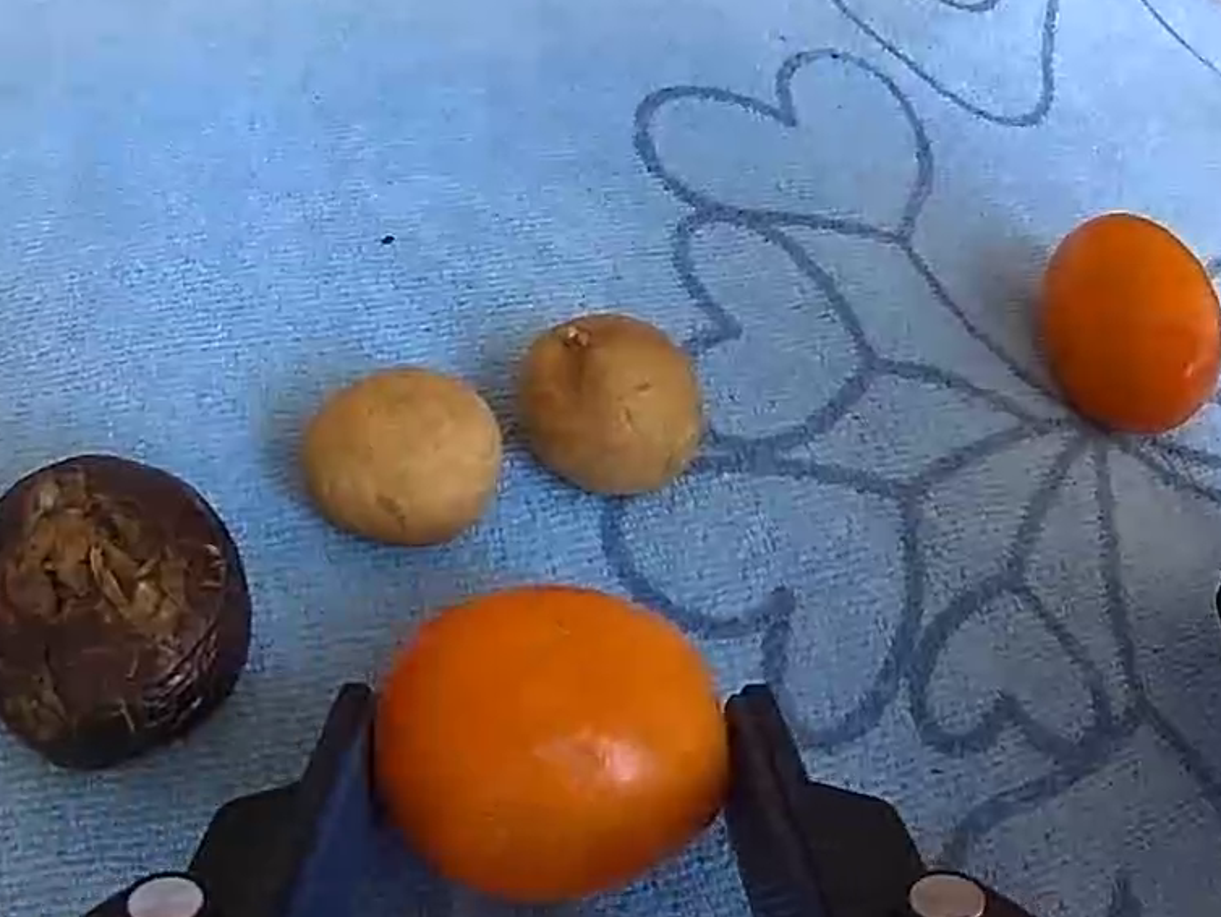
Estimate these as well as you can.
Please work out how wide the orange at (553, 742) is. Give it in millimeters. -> 39 millimeters
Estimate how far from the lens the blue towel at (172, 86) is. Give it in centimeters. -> 19.5 centimeters
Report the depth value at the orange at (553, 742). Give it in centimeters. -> 10.0 centimeters
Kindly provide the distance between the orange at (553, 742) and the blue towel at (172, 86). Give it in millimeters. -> 167 millimeters
